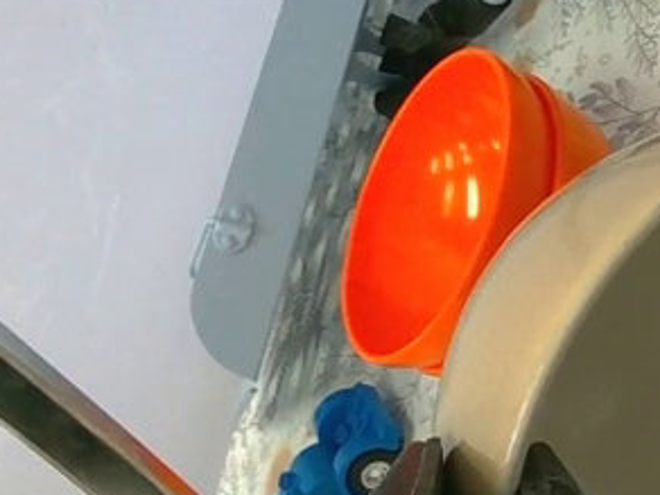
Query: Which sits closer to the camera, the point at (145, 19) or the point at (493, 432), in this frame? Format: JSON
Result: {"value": "point at (493, 432)"}
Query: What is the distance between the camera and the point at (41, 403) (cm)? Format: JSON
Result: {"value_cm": 17.1}
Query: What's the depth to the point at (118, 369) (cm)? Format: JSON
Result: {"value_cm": 74.1}
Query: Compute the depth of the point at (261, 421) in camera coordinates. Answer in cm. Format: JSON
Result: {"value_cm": 67.3}
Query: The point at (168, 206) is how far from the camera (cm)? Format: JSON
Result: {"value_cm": 75.2}
